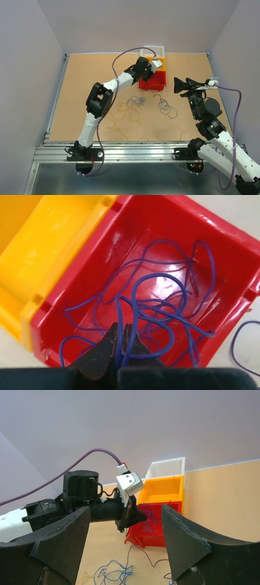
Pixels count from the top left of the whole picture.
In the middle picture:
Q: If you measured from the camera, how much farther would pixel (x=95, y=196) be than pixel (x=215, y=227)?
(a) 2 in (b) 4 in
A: b
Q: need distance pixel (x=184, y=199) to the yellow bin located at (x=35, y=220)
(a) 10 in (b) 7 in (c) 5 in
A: b
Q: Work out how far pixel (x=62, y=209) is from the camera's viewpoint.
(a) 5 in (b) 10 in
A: b
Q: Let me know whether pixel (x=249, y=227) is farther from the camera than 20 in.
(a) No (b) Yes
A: a
